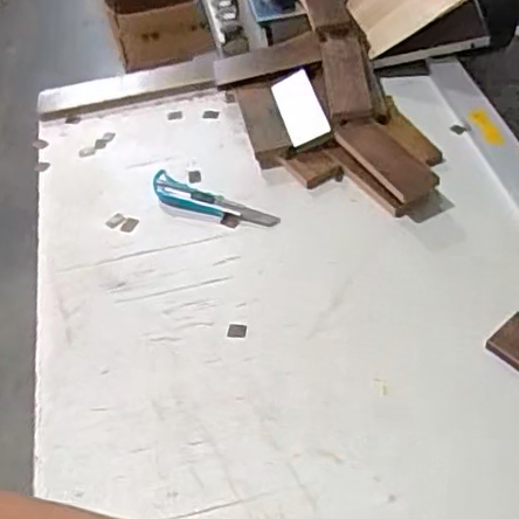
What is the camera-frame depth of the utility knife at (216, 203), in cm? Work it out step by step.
Edge pixels: (154, 175), (275, 226)
True size across the view ≈ 18.5 cm
Size in pixels = √((275 - 154)² + (226 - 175)²) = 131 px
Focal length ≈ 680 px
Distance = focal length · true size / size in pixels = 680 · 18.5 / 131 = 96.0 cm
